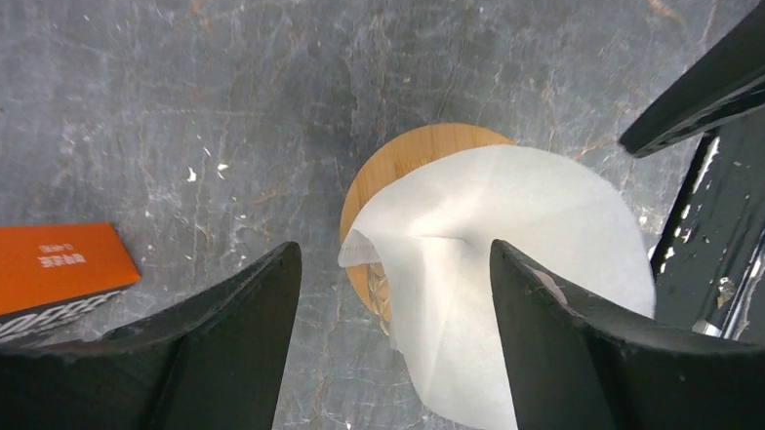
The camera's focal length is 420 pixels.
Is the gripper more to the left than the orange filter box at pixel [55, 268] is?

No.

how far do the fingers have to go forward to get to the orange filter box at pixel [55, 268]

48 mm.

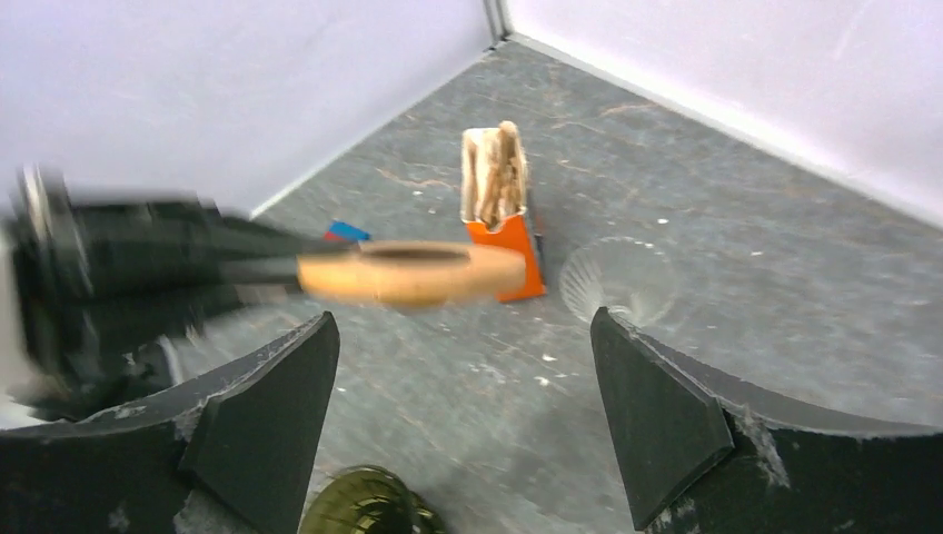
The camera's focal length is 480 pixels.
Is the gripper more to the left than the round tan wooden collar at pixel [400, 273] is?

No.

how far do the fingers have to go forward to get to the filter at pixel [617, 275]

235 mm.

